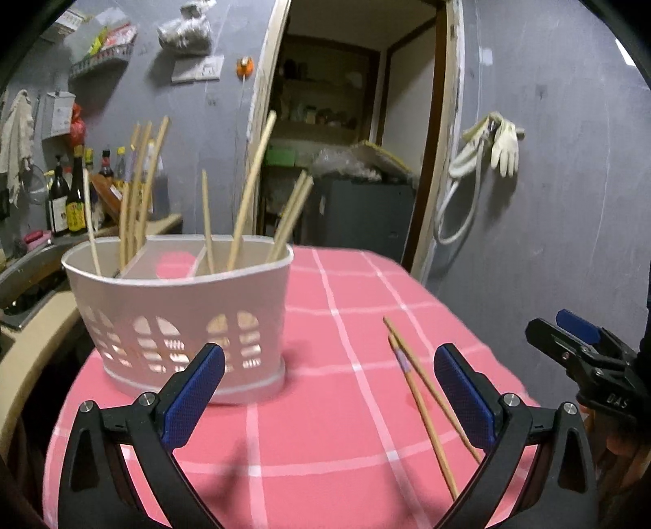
(1) How far is pixel <348, 448> from where the picture was taken?
Solution: 16.2 centimeters
(2) What's the camera's distance to pixel <203, 108>?
Solution: 58.4 centimeters
(3) From the camera's point of view, is pixel <343, 374> more than 40 centimeters away? (Y/N)
Solution: N
(4) What's the depth of pixel <372, 352> in this frame?
Solution: 27.2 centimeters
